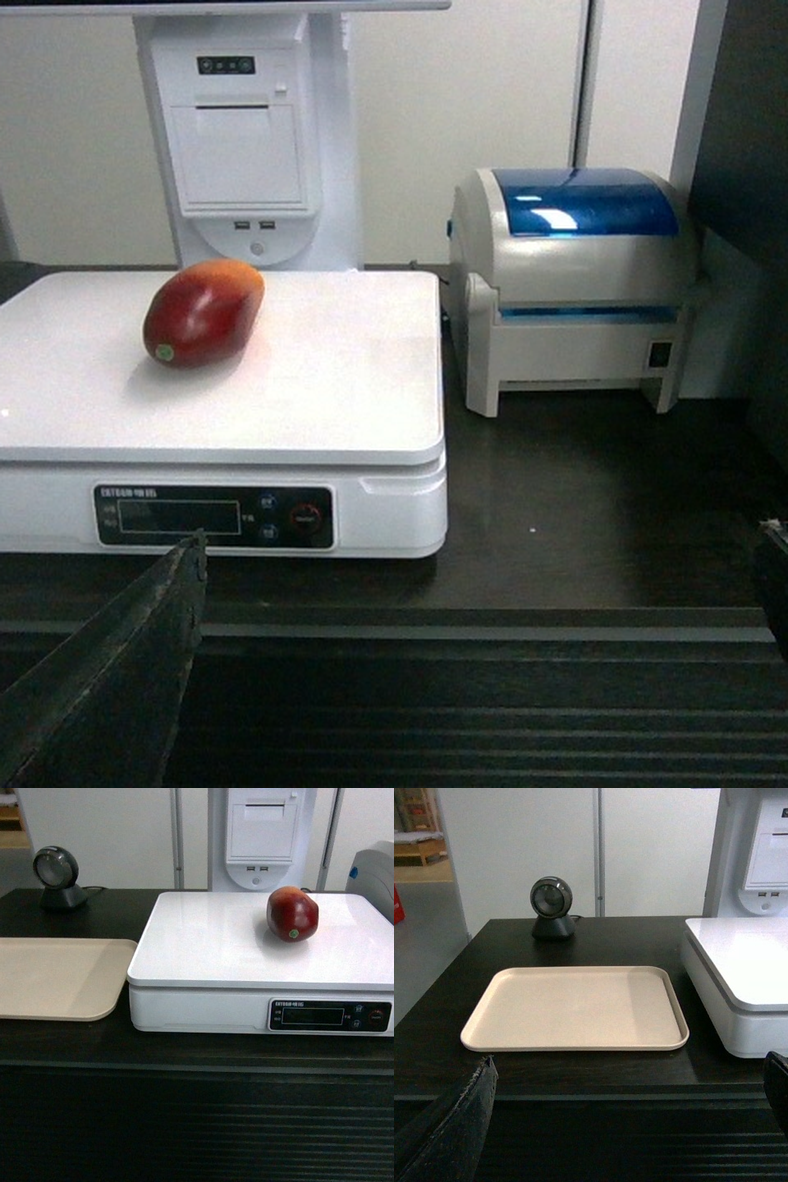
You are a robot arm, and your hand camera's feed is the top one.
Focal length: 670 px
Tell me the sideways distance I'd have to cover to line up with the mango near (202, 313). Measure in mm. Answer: Maybe 137 mm left.
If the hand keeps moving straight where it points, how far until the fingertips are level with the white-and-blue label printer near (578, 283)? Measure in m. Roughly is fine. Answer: 0.39 m along the approach axis.
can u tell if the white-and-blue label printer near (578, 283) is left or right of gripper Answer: Right, as far as I can tell.
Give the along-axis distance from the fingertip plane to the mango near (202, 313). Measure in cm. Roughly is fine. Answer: Roughly 30 cm ahead of the tips.
